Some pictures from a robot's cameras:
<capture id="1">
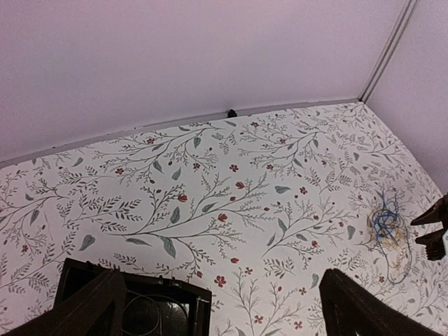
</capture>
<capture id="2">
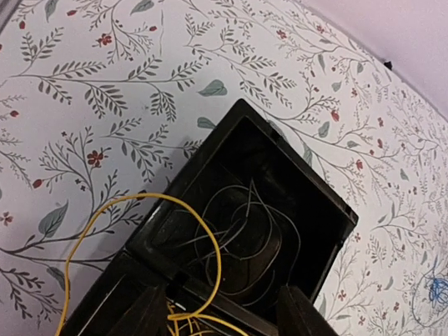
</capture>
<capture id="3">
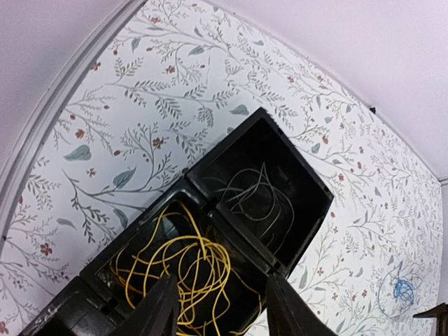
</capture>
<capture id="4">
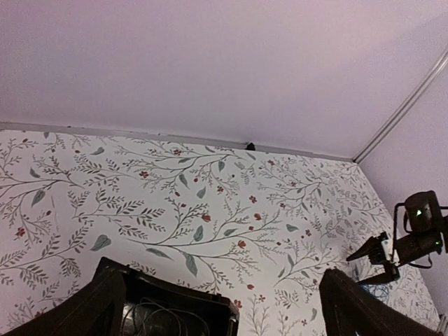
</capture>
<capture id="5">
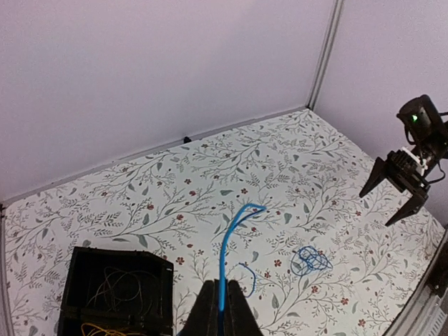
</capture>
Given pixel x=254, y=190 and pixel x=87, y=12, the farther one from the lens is pixel x=254, y=190.
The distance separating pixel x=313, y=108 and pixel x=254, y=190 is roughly 22.8 inches.
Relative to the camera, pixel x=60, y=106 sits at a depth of 18.1 inches.
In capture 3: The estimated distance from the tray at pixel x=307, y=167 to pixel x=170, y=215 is 6.3 inches.
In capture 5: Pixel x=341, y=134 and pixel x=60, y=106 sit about 35.4 inches from each other.
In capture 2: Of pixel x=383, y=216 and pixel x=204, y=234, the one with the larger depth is pixel x=383, y=216.
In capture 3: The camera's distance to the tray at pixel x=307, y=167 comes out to 10.2 inches.
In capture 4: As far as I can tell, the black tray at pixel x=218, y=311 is 9.6 inches from the camera.
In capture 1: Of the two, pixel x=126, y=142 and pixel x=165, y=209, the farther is pixel x=126, y=142.
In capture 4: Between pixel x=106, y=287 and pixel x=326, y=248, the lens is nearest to pixel x=106, y=287.
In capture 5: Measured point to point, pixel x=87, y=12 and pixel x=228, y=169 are 20.1 inches apart.
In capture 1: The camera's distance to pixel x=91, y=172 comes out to 15.5 inches.
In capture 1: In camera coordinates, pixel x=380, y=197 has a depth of 18.2 inches.
